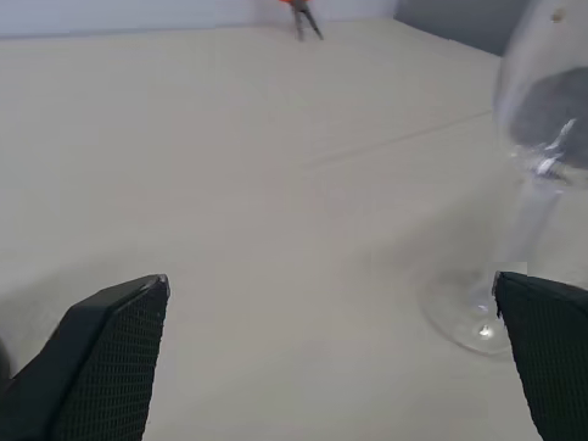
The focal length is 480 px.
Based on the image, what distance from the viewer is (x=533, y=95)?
0.18 metres

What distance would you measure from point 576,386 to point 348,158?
13.07 inches

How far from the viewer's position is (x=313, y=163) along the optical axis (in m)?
0.38

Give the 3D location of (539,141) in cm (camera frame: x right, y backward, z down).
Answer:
(9.4, -18.6, -3.0)

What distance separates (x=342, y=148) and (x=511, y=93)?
0.23m

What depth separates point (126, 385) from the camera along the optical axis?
0.08 meters

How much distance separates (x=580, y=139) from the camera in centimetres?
17.7

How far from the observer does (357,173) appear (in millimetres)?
378

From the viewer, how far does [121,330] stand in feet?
0.25

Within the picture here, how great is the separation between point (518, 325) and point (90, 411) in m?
0.08

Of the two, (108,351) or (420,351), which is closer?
(108,351)

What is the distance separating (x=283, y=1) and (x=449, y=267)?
537 millimetres

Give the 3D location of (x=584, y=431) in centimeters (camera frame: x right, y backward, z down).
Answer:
(4.5, -7.2, 3.2)

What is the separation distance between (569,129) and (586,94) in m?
0.01

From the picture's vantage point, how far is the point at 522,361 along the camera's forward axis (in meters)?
0.09

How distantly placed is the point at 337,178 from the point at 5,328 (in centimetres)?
23.9

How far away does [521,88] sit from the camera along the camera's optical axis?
0.605ft

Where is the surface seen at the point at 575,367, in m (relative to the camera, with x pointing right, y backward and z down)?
(0.045, -0.075, 0.023)

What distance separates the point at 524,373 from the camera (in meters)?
0.09
